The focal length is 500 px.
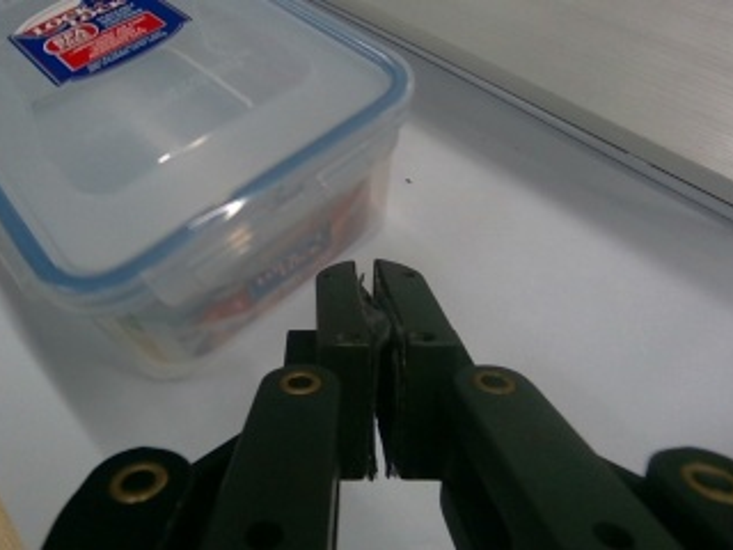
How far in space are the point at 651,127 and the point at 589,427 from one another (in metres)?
0.13

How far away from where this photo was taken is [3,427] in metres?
0.16

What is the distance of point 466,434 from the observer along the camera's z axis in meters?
0.07

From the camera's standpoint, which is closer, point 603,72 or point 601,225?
point 601,225

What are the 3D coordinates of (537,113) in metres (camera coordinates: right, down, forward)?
(0.078, -0.075, 0.238)

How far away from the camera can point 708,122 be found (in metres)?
0.22

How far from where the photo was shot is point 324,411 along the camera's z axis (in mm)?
65

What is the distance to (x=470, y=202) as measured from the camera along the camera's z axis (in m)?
0.21

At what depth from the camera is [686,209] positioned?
21.2 cm

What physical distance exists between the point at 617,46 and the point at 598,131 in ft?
0.19

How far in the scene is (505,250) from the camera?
0.656 feet

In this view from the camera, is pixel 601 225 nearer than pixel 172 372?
No

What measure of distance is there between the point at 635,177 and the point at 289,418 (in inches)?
8.24

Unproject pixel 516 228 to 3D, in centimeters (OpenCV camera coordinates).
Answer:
(6.0, -1.9, 20.6)

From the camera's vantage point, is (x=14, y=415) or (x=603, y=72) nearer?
(x=14, y=415)

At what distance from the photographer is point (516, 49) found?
0.811 feet

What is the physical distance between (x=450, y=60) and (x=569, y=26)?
0.204ft
